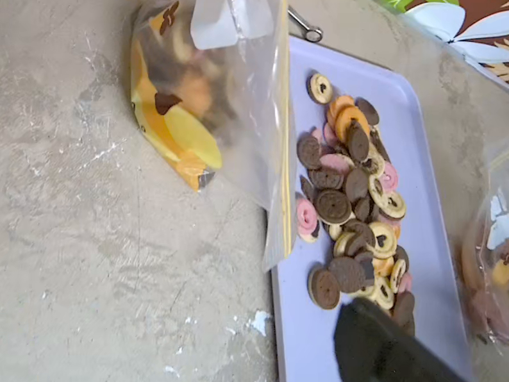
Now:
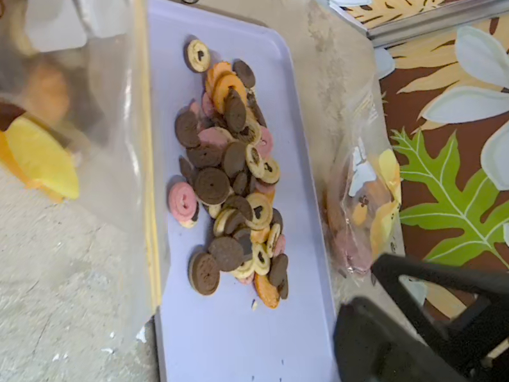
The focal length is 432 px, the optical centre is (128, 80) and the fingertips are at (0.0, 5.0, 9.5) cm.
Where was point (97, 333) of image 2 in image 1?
[223, 312]
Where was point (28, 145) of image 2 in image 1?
[182, 126]
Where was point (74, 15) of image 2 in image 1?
[230, 21]
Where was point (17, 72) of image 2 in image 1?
[176, 71]
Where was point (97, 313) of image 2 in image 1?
[223, 293]
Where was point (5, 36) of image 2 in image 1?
[169, 43]
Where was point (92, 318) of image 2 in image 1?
[219, 297]
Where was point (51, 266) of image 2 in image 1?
[187, 242]
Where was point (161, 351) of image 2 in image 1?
[280, 348]
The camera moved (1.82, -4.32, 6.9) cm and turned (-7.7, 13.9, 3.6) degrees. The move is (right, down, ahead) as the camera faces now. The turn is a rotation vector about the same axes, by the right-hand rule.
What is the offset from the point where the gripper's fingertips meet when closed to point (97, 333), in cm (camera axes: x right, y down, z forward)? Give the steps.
Match in image 1: (223, 312)
Lens distortion: small
Without the rotation = (223, 312) rotated by (7.7, -13.9, -3.6) degrees = (126, 234)
Parallax in y = 234 - 333 = -99 px
Pixels from centre = 234 - 80 = 154 px
Depth = (focal length * move down - pixels from centre * move ahead) / parallax = (432 * (-4.32) - 154 * 6.9) / (-99) = (-1866.24 - 1062.6) / (-99) = -2928.84 / (-99) = 29.6 cm
Right of the camera: about -2.1 cm
Down from the camera: about 16.3 cm
Offset = (right, down, depth) - fingertips = (-2.1, 16.3, 29.6) - (0.0, 5.0, 9.5) = (-2.1, 11.3, 20.1) cm
Is that point where the fingertips would close? no
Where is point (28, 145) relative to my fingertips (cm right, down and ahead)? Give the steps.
Match in image 1: (182, 126)
Lens distortion: small
Without the rotation = (182, 126) rotated by (7.7, -13.9, -3.6) degrees = (78, 67)
Parallax in y = 67 - 145 = -78 px
Pixels from centre = 67 - 80 = -13 px
Depth = (focal length * move down - pixels from centre * move ahead) / parallax = (432 * (-4.32) - (-13) * 6.9) / (-78) = (-1866.24 - (-89.7)) / (-78) = -1776.54 / (-78) = 22.8 cm
Right of the camera: about -5.3 cm
Down from the camera: about 3.2 cm
Offset = (right, down, depth) - fingertips = (-5.3, 3.2, 22.8) - (0.0, 5.0, 9.5) = (-5.3, -1.8, 13.3) cm
Is that point where the fingertips would close? no
